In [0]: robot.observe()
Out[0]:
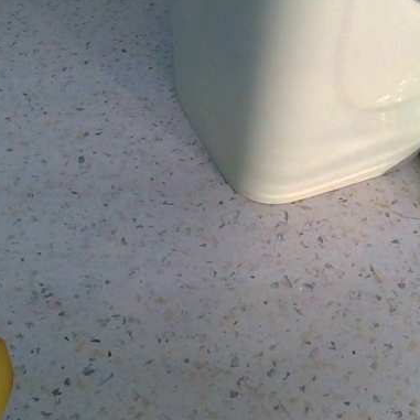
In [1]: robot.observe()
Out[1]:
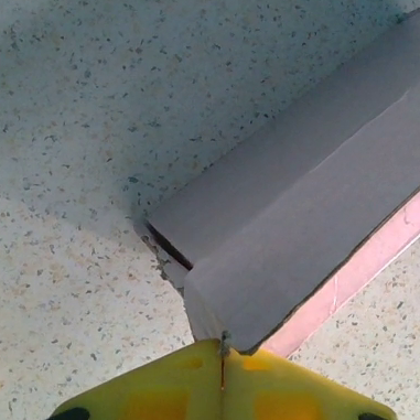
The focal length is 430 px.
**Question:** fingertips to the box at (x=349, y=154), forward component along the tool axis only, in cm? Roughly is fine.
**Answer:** About 5 centimeters along the axis.

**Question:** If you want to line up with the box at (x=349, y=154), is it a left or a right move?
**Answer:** Right, judging by the image.

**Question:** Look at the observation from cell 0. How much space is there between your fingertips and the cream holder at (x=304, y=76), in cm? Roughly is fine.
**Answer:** 10 centimeters from the fingertips.

